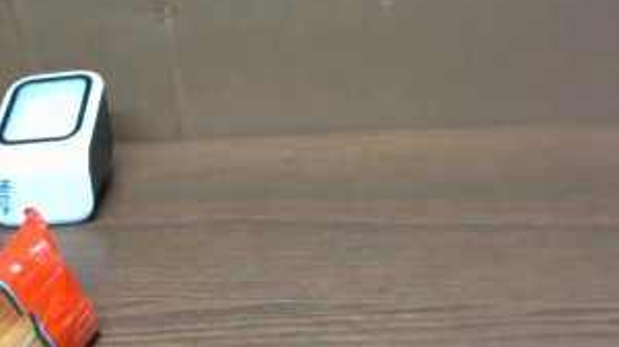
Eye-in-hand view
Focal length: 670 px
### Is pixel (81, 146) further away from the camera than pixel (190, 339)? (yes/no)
Yes

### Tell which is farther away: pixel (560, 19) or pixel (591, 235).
Pixel (560, 19)

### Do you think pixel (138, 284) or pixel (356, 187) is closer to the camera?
Pixel (138, 284)

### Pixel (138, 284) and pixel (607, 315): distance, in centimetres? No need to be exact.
28 centimeters

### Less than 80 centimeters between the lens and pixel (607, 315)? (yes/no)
Yes

